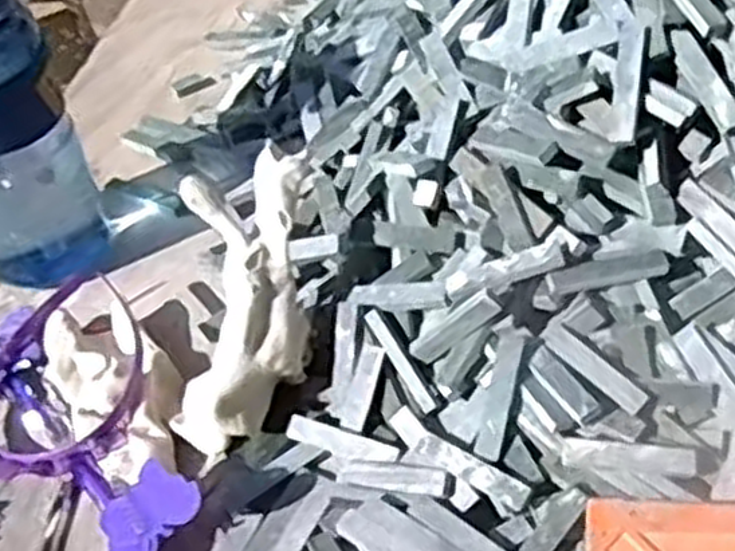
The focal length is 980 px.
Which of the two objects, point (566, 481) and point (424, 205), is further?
point (424, 205)

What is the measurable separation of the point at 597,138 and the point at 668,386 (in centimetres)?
13.1

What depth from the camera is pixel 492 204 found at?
1.690 ft

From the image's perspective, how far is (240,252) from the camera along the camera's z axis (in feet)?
1.67

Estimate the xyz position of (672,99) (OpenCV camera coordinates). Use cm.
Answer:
(15.5, -8.8, 49.8)

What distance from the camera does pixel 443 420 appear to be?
50.8 cm

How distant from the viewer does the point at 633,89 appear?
496 mm

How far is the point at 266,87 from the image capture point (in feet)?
2.52

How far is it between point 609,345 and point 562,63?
148 millimetres

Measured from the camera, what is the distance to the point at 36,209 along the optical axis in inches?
23.81

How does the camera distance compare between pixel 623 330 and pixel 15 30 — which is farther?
pixel 15 30

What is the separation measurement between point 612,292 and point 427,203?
0.368 ft

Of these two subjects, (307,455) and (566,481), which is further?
(307,455)

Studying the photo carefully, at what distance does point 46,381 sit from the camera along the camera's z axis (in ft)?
1.81

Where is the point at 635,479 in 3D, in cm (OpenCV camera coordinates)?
(12.8, 9.8, 45.8)

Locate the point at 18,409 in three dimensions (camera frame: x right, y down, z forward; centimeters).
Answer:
(-19.5, 7.6, 55.8)

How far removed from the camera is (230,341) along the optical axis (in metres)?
0.51

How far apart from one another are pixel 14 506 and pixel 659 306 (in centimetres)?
35.0

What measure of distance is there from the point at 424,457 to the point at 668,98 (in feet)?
0.72

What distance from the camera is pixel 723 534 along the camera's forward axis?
1.427ft

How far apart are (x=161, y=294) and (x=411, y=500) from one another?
0.23 meters
